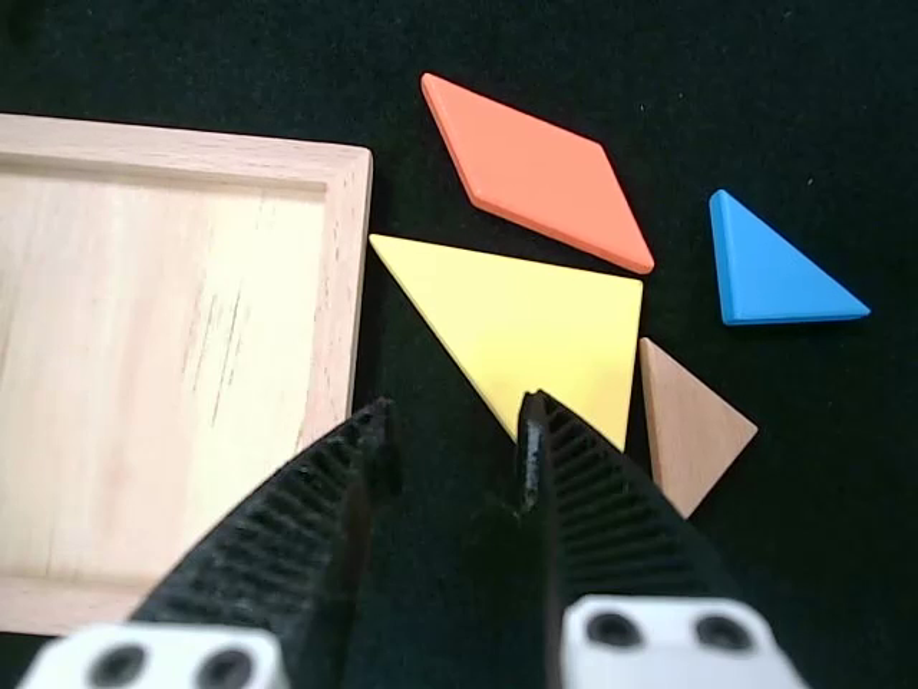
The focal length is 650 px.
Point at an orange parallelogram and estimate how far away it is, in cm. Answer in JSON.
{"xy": [535, 171], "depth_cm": 16.7}
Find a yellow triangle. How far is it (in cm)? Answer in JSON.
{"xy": [538, 338], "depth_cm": 16.0}
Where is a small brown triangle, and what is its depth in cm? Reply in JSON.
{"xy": [687, 424], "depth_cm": 15.8}
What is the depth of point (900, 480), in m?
0.165
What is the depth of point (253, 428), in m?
0.161
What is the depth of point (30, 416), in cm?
15.9
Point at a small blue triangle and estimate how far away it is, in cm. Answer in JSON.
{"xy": [775, 264], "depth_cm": 16.3}
